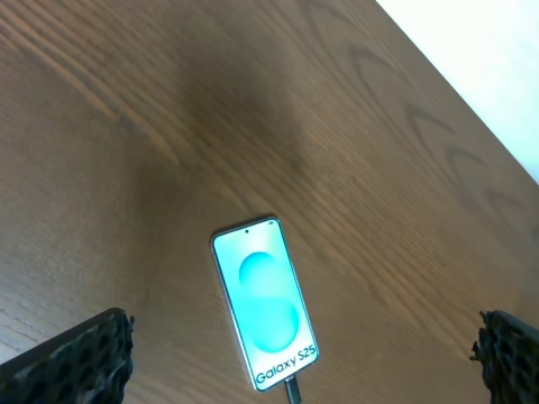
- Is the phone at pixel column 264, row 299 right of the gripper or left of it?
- Left.
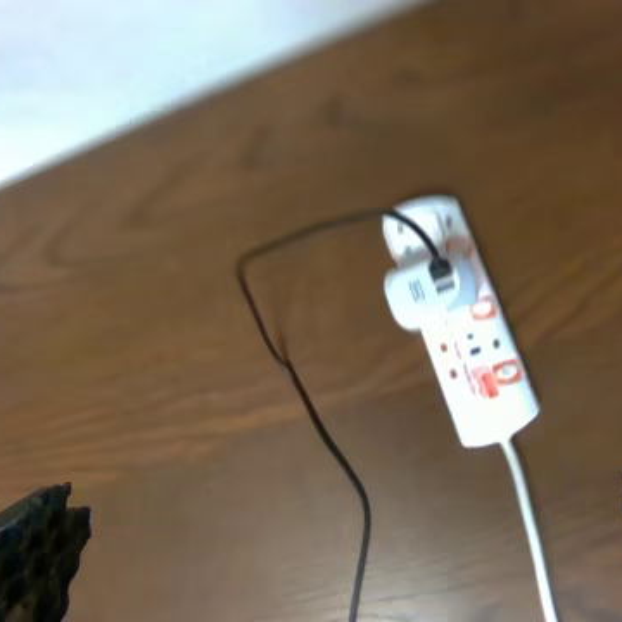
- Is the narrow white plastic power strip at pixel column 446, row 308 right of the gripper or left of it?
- Right.
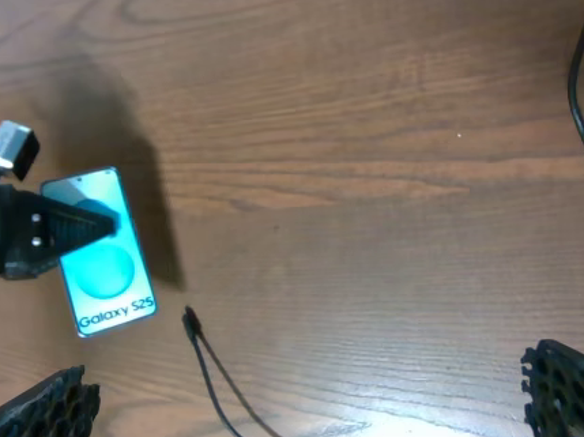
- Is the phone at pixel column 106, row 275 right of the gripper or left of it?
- Left.
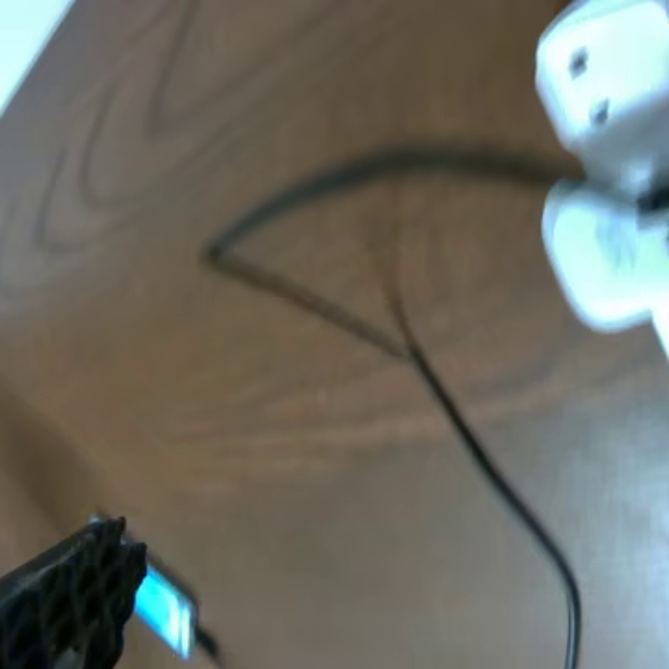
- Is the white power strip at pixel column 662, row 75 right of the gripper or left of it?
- Right.
